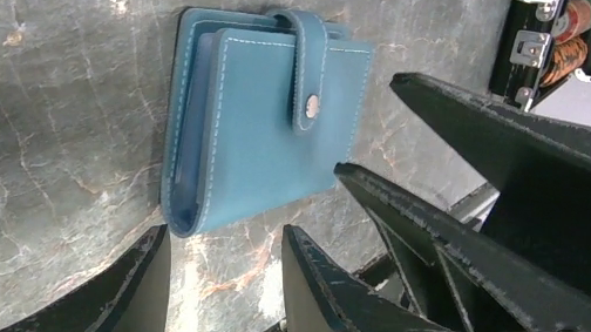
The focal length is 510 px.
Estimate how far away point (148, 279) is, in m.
0.102
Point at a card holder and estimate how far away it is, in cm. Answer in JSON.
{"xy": [270, 70], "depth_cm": 17.7}
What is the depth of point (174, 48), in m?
0.166
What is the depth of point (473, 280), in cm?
14.8
